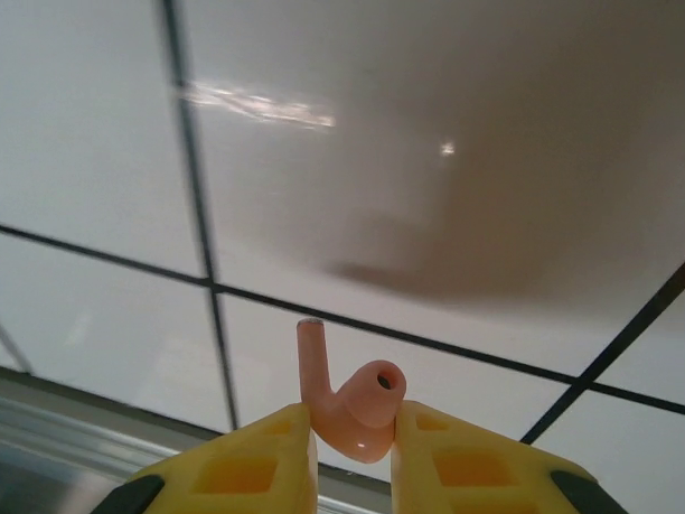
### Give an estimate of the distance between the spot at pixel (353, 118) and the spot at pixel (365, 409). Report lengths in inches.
about 2.2 inches

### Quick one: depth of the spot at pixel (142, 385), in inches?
about 7.0 inches

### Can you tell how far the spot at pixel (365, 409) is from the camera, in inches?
about 3.4 inches

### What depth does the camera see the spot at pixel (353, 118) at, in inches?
about 3.1 inches

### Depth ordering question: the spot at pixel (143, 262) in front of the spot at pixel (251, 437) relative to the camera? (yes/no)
no

